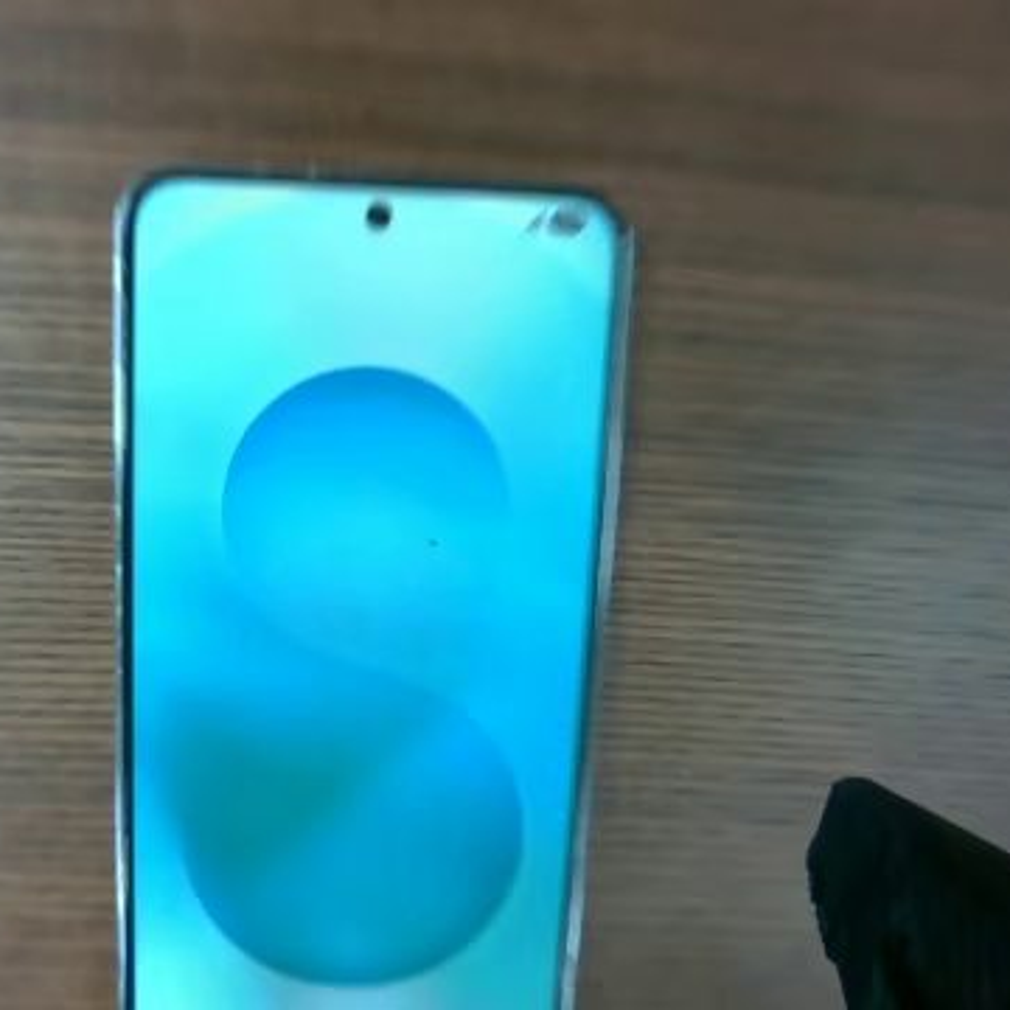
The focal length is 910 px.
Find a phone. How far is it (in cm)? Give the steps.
Location: (368, 324)
Endpoints: (121, 589), (603, 598)
Size in pixels = sqrt((603 - 121)^2 + (598 - 589)^2) = 482 px
Physical size: about 7.1 cm
Distance = focal length * physical size / size in pixels = 910 * 7.1 / 482 = 13.4 cm
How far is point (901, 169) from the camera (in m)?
0.137
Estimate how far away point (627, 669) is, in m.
0.146
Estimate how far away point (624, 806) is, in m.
0.149
